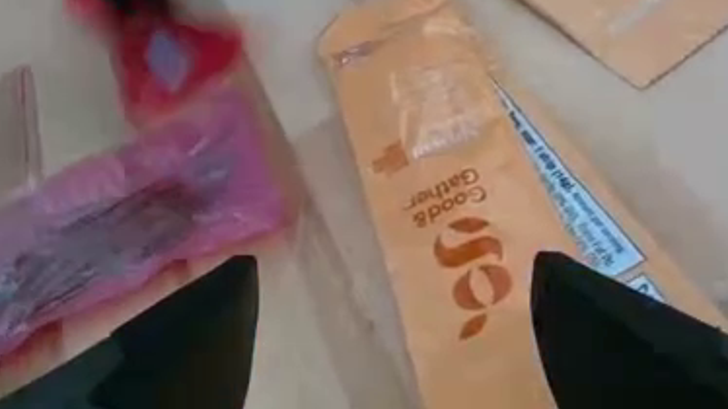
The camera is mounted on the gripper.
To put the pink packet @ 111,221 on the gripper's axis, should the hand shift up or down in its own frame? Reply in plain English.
In gripper coordinates, the vertical direction toward the pink packet @ 111,221 is down.
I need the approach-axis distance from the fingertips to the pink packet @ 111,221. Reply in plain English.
Depth-wise, along the approach, the pink packet @ 111,221 lies in front of the fingers by 9.7 cm.
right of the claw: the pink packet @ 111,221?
nope
